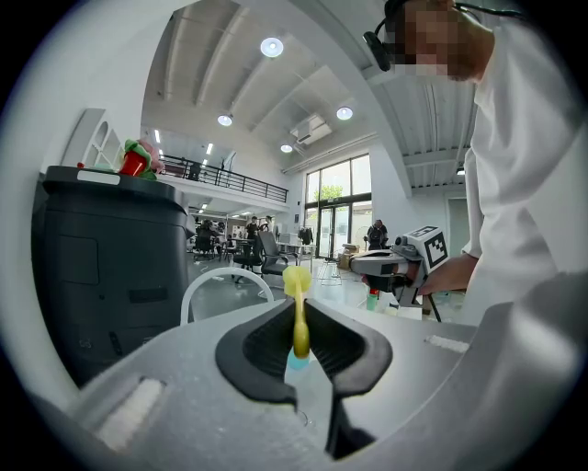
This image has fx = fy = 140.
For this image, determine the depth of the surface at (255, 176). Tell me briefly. Depth: 572 centimetres.
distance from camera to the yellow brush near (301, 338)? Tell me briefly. It's roughly 8 centimetres from the lens.
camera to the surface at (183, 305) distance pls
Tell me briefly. I'd say 21 centimetres.
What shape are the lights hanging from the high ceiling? Round
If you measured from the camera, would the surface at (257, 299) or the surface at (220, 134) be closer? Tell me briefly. The surface at (257, 299) is in front.
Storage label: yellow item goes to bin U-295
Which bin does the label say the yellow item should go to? The label says it should go to bin U-295.
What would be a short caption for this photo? Gripper view inside a bright, high-ceilinged workspace
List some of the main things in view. Black gripper jaws, yellow object, dark bin, office chairs, person in white, ceiling lights
